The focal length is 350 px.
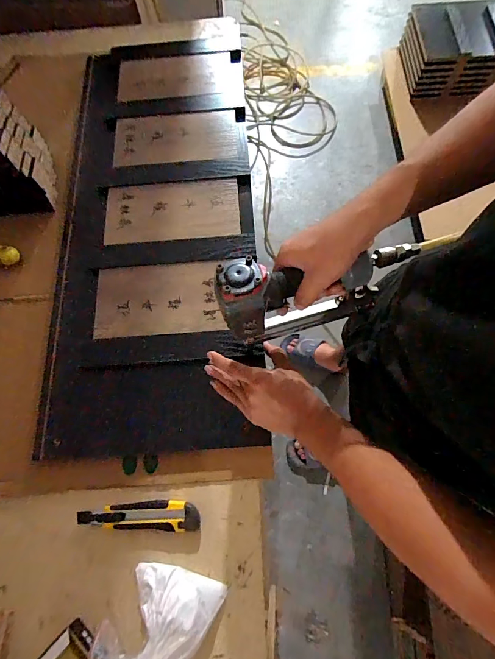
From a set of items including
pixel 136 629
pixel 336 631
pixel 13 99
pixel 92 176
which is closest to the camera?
pixel 136 629

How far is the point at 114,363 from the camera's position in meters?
0.559

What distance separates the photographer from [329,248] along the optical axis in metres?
0.404

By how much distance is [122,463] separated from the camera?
53.7 centimetres

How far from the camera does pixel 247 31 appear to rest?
2014 millimetres

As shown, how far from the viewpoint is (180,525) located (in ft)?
1.633

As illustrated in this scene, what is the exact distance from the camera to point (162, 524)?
0.499 meters

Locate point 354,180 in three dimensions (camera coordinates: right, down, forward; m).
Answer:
(0.516, -0.719, 1.678)

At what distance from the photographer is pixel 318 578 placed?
1.179m

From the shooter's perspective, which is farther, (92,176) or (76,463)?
(92,176)

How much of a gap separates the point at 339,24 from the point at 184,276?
2315mm

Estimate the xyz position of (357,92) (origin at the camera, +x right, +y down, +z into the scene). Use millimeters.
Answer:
(588, -1267, 1859)

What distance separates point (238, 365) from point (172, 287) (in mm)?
194

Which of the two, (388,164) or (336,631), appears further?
(388,164)

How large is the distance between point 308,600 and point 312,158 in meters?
1.842

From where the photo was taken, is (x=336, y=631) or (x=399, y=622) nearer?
(x=399, y=622)

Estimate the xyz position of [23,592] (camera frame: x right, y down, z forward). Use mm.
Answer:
(-310, 365, 482)

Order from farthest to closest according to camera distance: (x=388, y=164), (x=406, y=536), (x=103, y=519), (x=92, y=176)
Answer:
(x=388, y=164) → (x=92, y=176) → (x=103, y=519) → (x=406, y=536)

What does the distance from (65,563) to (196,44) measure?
3.414 ft

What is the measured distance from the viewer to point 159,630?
0.444 m

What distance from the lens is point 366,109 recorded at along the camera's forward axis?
1.814 meters

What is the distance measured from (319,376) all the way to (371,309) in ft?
2.931

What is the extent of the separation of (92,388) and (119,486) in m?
0.156
